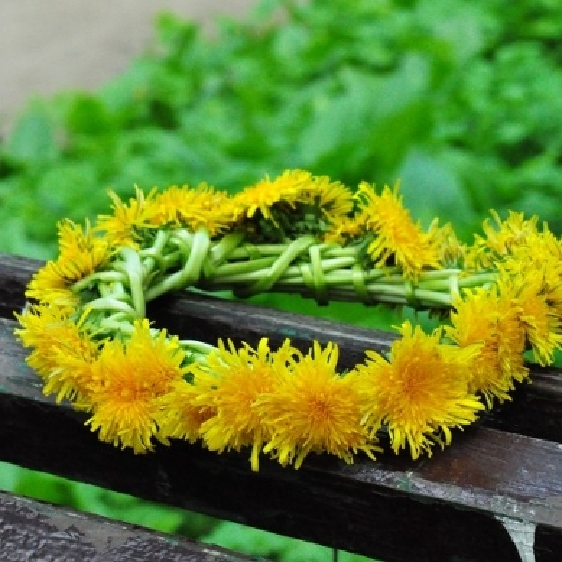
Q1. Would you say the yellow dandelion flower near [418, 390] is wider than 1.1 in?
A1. Yes

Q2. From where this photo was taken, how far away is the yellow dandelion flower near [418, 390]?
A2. About 25 in

